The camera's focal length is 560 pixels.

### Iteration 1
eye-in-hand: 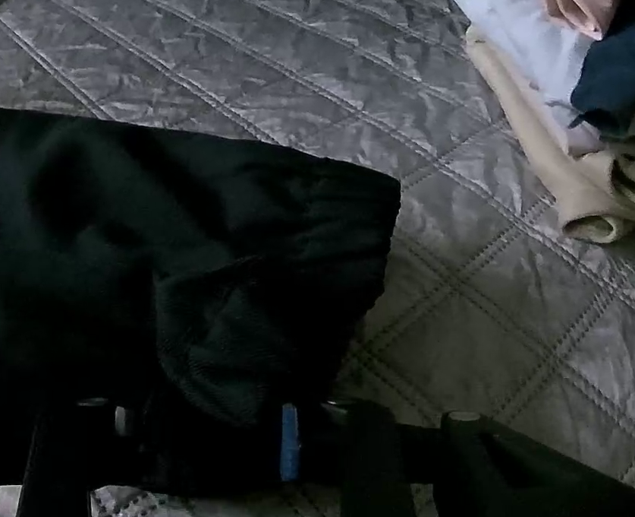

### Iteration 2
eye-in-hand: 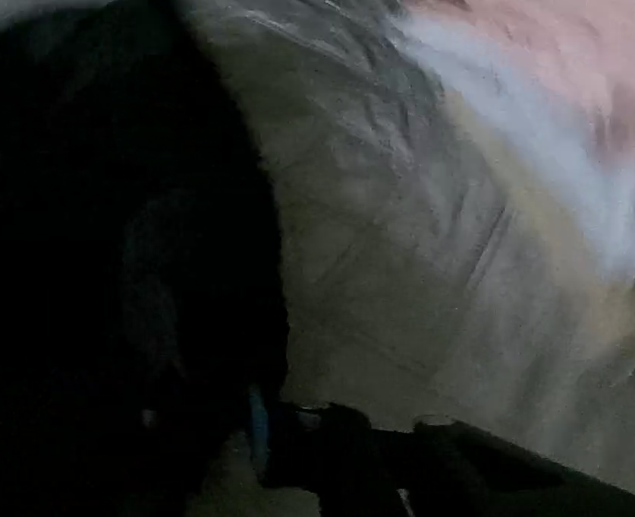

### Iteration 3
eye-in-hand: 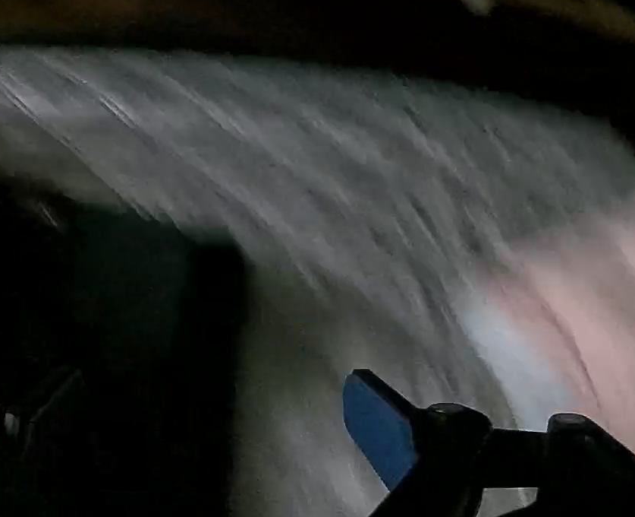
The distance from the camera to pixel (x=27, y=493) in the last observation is 62 millimeters.
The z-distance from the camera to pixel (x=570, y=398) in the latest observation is 193 millimeters.
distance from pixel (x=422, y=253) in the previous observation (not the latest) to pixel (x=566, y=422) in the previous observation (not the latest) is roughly 82 millimeters
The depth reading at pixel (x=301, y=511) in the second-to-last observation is 131 millimeters.
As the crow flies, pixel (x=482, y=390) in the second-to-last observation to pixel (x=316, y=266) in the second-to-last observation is 71 millimeters.
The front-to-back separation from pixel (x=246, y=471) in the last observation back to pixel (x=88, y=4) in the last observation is 421 millimeters.
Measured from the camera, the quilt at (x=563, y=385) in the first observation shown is 181 millimeters away.
